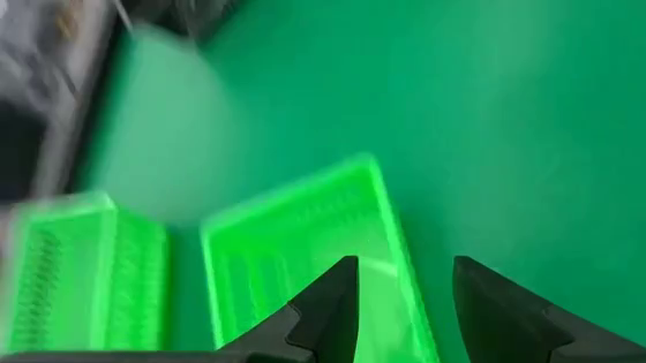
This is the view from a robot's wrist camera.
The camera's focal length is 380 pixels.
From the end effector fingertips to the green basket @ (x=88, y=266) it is 0.328 m.
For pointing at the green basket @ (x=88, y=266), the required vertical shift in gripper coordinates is down.
